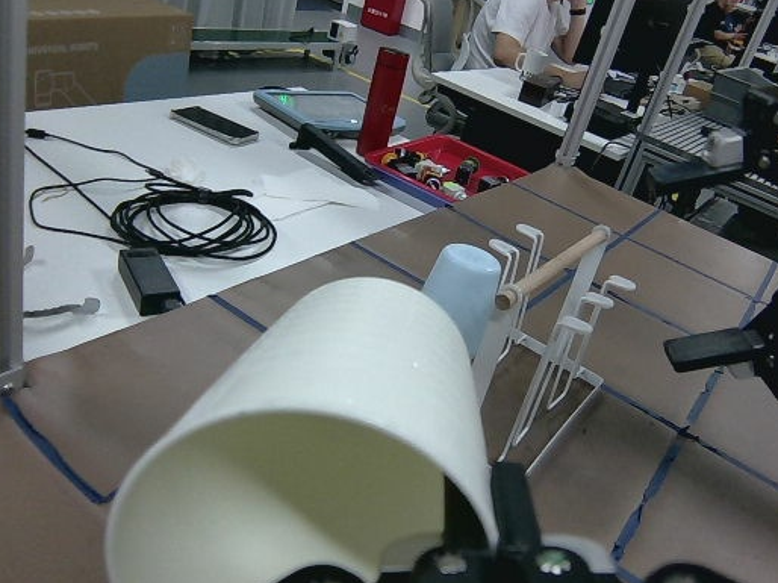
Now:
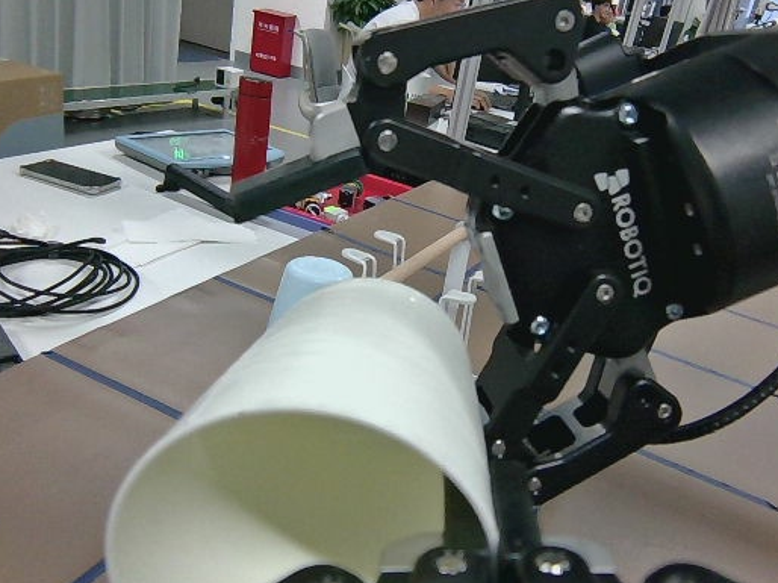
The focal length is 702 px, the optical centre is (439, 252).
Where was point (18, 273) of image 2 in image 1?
[174, 214]
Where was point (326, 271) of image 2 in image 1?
[478, 260]
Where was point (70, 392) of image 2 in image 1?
[234, 336]
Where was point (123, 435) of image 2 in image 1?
hidden
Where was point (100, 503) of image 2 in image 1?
hidden
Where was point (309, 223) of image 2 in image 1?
[429, 197]
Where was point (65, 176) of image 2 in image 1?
[211, 124]
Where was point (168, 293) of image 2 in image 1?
[308, 251]
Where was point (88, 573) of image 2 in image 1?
hidden
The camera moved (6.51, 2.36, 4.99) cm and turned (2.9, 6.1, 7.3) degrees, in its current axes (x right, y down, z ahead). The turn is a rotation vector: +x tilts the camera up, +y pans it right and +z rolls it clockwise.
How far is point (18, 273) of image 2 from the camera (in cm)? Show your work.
Same point in image 1: (174, 214)
Lens distortion: small
With the camera's turn undone = (174, 214) rotated by (-2.9, -6.1, -7.3) degrees = (84, 289)
Parallax in x = 84 - 18 = 66 px
Pixels from centre = 84 - 439 = -355 px
Depth = (focal length * move right - pixels from centre * move ahead) / parallax = (702 * 6.51 - (-355) * 4.99) / 66 = (4570.02 - (-1771.45)) / 66 = 6341.47 / 66 = 96.1 cm
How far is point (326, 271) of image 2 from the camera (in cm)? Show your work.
Same point in image 1: (478, 260)
Lens distortion: small
With the camera's turn undone = (478, 260) rotated by (-2.9, -6.1, -7.3) degrees = (406, 295)
Parallax in x = 406 - 326 = 80 px
Pixels from centre = 406 - 439 = -33 px
Depth = (focal length * move right - pixels from centre * move ahead) / parallax = (702 * 6.51 - (-33) * 4.99) / 80 = (4570.02 - (-164.67)) / 80 = 4734.69 / 80 = 59.2 cm
